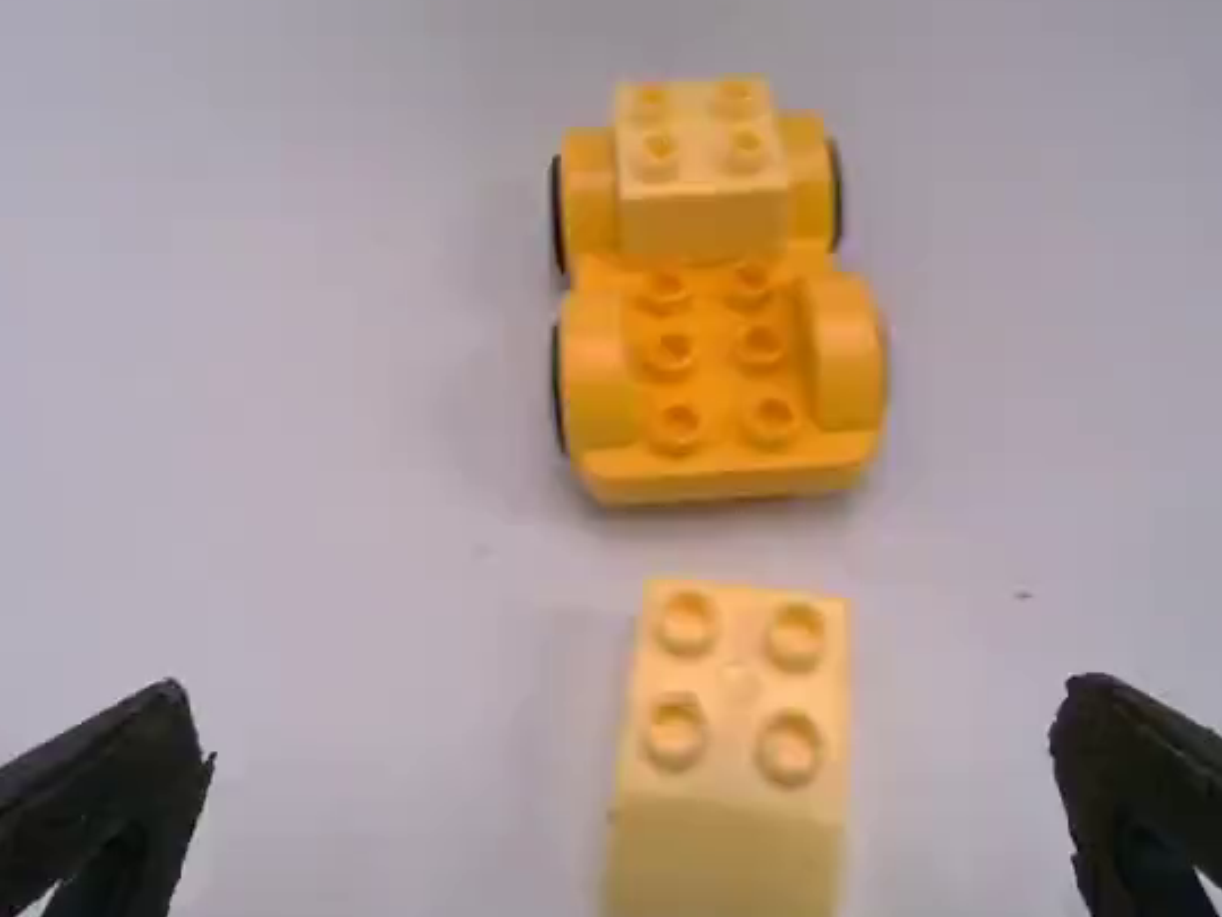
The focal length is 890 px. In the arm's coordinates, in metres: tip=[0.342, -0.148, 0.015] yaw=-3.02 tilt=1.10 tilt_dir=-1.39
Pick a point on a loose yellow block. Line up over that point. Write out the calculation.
Loose yellow block: pixel (732, 764)
Going straight down, the gripper lands at: (659, 801)
Error right in the picture ≈ 0.010 m
Error up in the picture ≈ 0.005 m
Picture right, in the arm's axes = (cos(yaw), sin(yaw)) = (cos(-3.02), sin(-3.02)) = (-0.993, -0.121)
Picture up, in the arm's axes = (-sin(yaw), cos(yaw)) = (0.121, -0.993)
Move = error right × picture right + error up × picture up = 0.010 × (-0.993, -0.121) + 0.005 × (0.121, -0.993) = (-0.009, -0.006) m
Goal = tip + move = (0.342, -0.148) + (-0.009, -0.006) = (0.333, -0.154) m
Length of the move = √((-0.009)² + (-0.006)²) = 0.011 m
Lined up before moving (within 0.02 m)? 0.011 < 0.02, so yes
